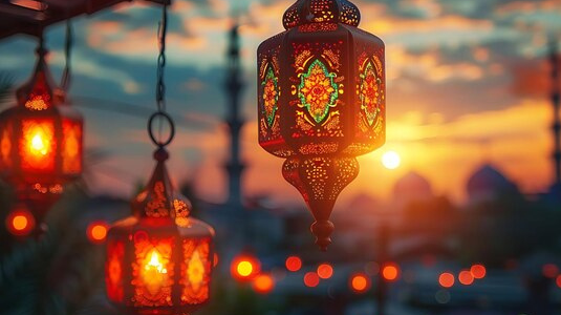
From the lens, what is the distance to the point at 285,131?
239cm

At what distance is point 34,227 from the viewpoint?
3.84 meters

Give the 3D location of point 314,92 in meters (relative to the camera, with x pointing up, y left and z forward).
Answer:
(0.21, -0.11, 2.39)

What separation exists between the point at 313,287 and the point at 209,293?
21.8 m

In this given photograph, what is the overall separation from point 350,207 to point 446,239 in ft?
40.8

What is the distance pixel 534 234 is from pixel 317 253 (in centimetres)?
1144

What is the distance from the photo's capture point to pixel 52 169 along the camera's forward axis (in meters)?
3.68

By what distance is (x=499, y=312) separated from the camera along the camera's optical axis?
2541 centimetres

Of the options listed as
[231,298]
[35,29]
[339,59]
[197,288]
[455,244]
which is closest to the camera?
[339,59]

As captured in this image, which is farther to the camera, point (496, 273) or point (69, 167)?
point (496, 273)

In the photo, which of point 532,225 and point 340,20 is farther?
point 532,225

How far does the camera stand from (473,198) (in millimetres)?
38654

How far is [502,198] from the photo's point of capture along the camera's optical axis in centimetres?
3315

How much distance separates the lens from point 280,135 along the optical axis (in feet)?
7.93

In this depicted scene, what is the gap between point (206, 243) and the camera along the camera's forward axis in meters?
2.82

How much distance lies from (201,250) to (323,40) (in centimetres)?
95

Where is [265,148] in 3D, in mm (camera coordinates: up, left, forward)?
(31, 51, 2551)

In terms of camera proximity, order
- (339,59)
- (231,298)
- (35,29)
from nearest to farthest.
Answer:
(339,59), (35,29), (231,298)

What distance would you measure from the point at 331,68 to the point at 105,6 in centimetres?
213

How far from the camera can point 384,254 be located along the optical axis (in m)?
11.9

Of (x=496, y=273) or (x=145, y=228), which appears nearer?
(x=145, y=228)

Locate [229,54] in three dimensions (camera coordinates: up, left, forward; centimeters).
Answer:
(366, 182, 2601)

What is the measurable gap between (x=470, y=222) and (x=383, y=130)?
32903mm
